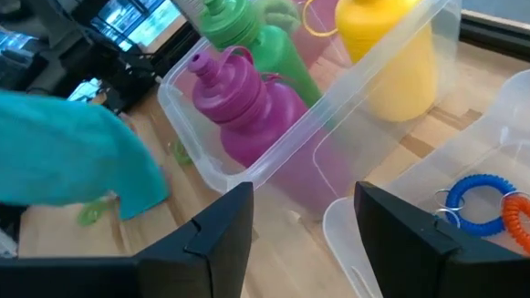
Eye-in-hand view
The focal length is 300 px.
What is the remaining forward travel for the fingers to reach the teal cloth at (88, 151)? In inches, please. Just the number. 9.4
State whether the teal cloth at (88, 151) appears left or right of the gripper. left
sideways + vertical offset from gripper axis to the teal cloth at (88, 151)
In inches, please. left: 9.7, then down: 3.2
